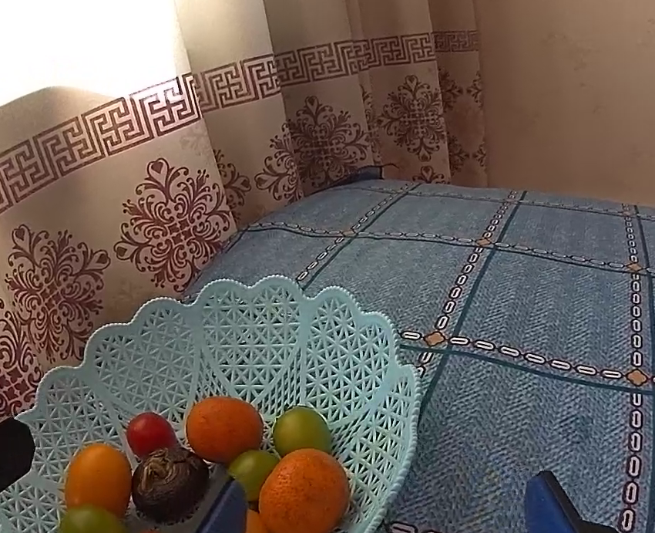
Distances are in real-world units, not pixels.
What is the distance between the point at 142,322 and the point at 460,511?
0.21 metres

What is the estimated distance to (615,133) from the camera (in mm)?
897

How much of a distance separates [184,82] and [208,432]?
1.089 feet

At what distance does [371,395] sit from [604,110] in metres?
0.98

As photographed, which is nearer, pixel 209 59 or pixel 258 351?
pixel 258 351

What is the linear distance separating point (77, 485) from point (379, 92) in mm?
702

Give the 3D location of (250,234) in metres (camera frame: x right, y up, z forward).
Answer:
(-0.078, 0.033, 0.480)

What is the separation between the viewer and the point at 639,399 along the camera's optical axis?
21.0 centimetres

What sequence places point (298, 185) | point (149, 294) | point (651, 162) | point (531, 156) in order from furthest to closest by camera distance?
point (531, 156), point (651, 162), point (298, 185), point (149, 294)

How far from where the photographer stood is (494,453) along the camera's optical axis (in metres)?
0.20

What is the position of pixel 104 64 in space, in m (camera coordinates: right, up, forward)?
(-0.208, 0.194, 0.379)

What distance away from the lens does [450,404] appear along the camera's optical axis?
0.24 m

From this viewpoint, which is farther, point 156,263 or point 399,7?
point 399,7

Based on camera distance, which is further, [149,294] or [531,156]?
[531,156]

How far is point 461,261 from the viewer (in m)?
0.36

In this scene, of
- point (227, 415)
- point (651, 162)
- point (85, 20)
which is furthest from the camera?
point (651, 162)

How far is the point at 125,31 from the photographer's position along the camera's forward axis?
377mm

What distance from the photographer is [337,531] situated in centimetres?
16.7

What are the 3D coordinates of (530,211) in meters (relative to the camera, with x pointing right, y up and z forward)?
(0.197, 0.060, 0.438)

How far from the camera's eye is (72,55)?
36.7 centimetres

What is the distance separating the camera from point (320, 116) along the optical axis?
2.052 ft

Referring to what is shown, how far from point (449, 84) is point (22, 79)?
884 mm

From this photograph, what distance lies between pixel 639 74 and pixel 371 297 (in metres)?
0.90
